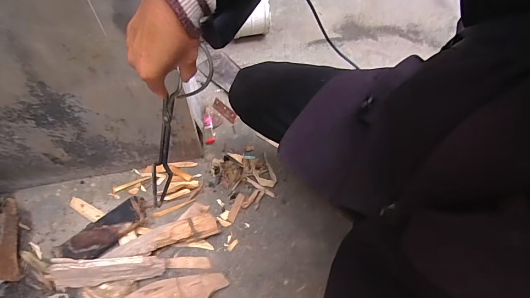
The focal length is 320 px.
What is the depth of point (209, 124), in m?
0.751
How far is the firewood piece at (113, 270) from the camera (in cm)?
57.5
